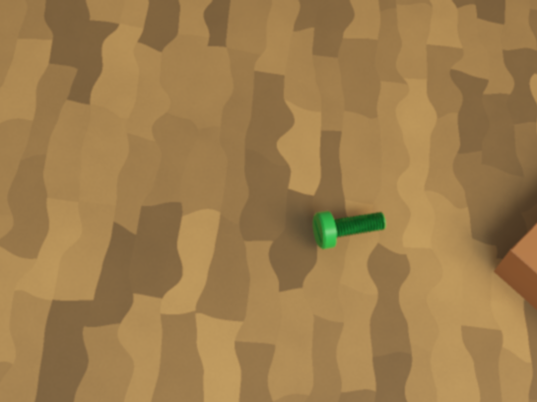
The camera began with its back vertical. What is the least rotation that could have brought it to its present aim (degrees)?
59°

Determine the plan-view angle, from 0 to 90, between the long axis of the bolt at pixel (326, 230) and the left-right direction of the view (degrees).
14°

